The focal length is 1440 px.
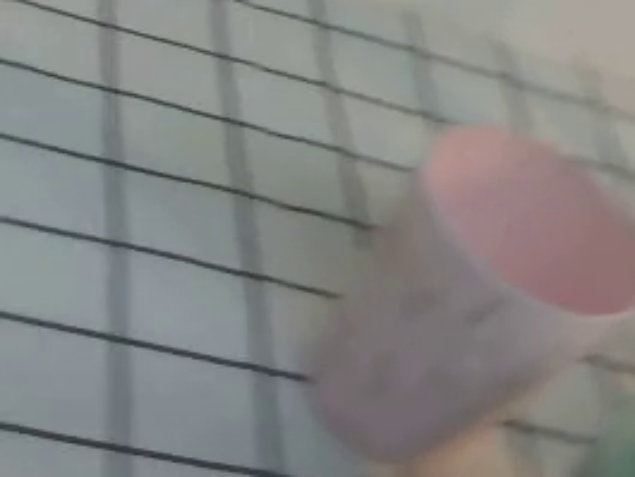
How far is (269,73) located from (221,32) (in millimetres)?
25

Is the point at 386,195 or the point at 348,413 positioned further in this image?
the point at 386,195

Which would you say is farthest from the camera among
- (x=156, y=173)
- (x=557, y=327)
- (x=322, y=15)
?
(x=322, y=15)

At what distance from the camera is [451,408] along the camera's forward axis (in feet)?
1.349

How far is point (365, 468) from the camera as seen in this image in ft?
1.470

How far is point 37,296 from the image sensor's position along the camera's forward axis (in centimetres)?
41.6

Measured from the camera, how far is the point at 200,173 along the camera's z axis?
50.0 cm

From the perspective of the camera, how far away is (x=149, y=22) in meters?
0.546

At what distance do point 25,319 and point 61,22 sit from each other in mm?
149

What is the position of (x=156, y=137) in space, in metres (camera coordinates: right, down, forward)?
(-0.056, -0.035, 0.500)

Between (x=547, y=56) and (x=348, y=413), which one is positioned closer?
(x=348, y=413)

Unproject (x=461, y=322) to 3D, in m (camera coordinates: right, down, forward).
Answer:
(0.038, 0.022, 0.391)

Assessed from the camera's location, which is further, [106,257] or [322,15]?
[322,15]

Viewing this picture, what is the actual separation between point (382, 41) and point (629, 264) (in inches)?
9.30

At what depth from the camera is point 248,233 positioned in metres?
0.491

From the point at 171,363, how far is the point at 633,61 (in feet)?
1.143

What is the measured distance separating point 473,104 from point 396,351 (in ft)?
0.808

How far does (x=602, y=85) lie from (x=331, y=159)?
0.198m

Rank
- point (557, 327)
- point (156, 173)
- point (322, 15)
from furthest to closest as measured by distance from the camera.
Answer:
point (322, 15), point (156, 173), point (557, 327)

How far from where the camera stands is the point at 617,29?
2.183 ft

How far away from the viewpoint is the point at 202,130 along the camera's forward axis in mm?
520

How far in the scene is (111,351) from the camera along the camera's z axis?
16.37 inches

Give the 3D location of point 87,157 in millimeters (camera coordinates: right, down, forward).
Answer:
(-75, -27, 470)
